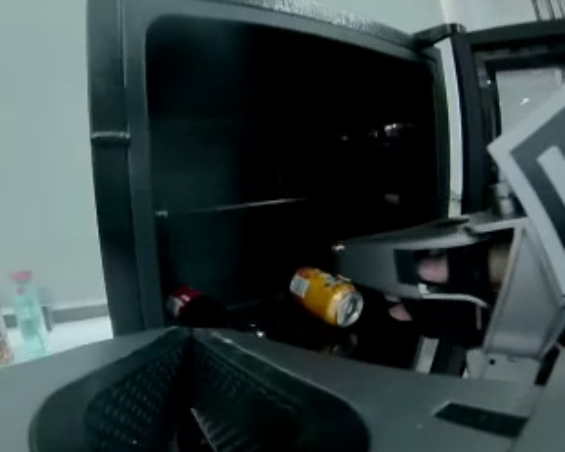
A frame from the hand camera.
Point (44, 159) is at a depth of 579 millimeters.
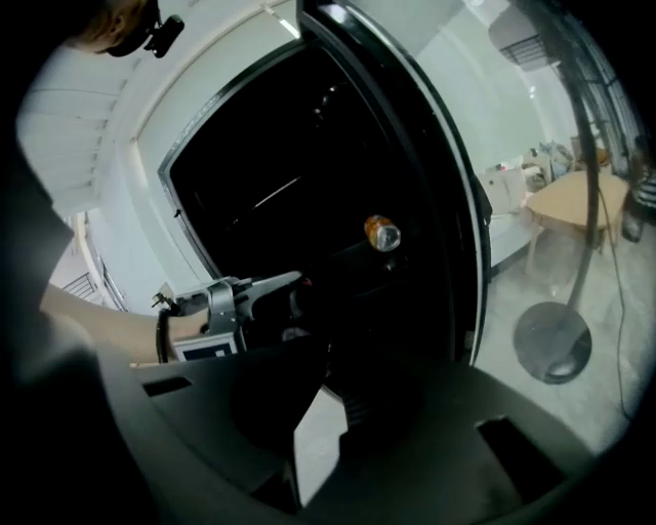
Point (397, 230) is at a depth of 271 millimeters.
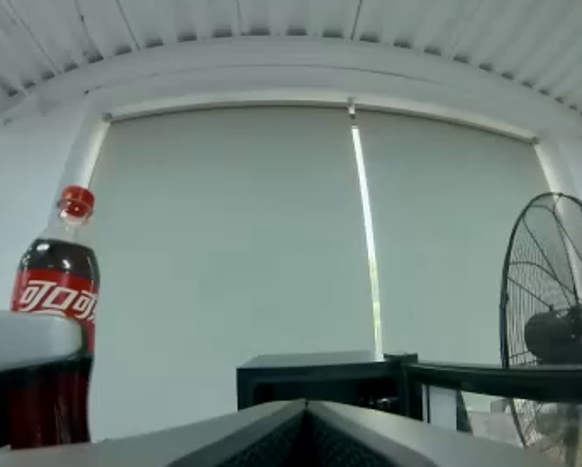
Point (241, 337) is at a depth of 1185 millimeters.
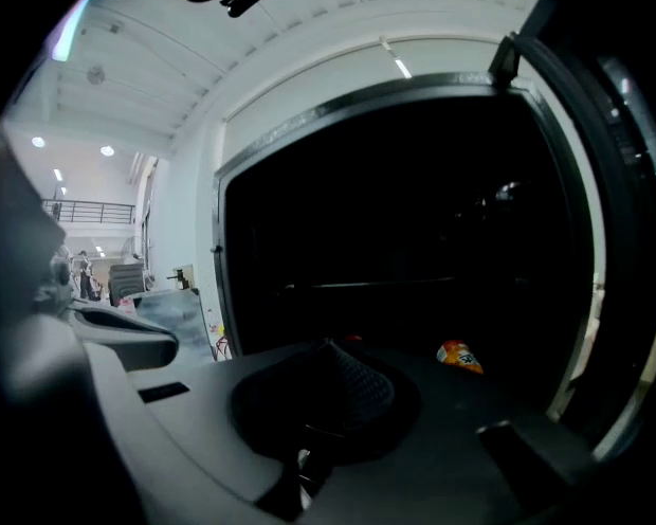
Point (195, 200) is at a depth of 1197 millimeters.
